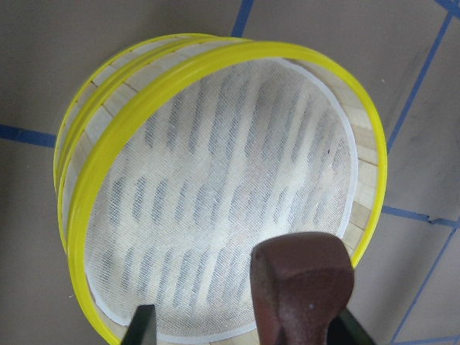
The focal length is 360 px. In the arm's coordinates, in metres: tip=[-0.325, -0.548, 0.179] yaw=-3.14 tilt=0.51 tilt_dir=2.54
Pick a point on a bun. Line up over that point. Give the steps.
Bun: at (303, 306)
Where the gripper would land: (169, 226)
Error right in the image ≈ 0.012 m
Error up in the image ≈ 0.022 m (measured parallel to the ground, though from here the point appears below the landing spot)
Image right, in the arm's axes = (cos(yaw), sin(yaw)) = (cos(-3.14), sin(-3.14)) = (-1.000, -0.002)
Image up, in the arm's axes = (-sin(yaw), cos(yaw)) = (0.002, -1.000)
Move = error right · image right + error up · image up = 0.012 · (-1.000, -0.002) + 0.022 · (0.002, -1.000) = (-0.012, -0.022) m
Goal = tip + move = (-0.325, -0.548) + (-0.012, -0.022) = (-0.337, -0.570) m
Distance to move = √((-0.012)² + (-0.022)²) = 0.025 m
Lined up to begin with (within 0.02 m)? 0.025 ≥ 0.02, so no
